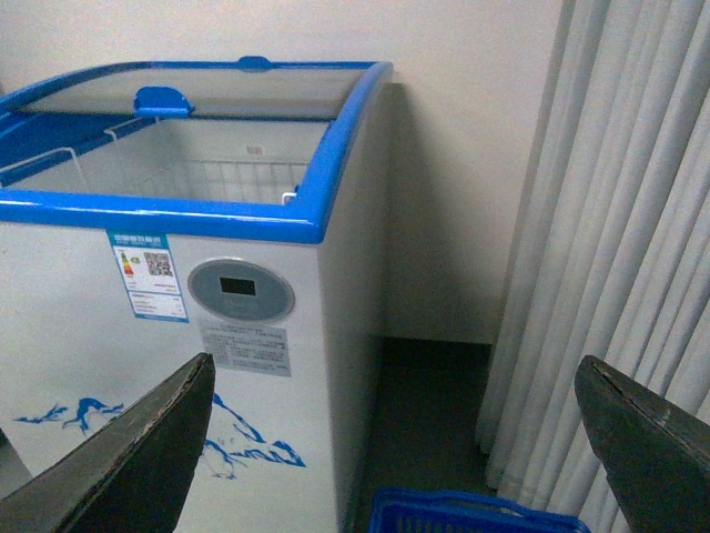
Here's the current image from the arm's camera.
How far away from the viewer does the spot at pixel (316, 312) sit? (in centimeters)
Approx. 46.0 cm

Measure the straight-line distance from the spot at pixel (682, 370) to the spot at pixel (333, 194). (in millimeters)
Approx. 380 mm

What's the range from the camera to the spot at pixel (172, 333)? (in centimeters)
Approx. 51.6 cm

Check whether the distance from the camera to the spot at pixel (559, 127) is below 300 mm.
No

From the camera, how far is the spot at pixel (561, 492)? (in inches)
Approx. 29.1 in

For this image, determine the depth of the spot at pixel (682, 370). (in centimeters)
Approx. 42.0 cm

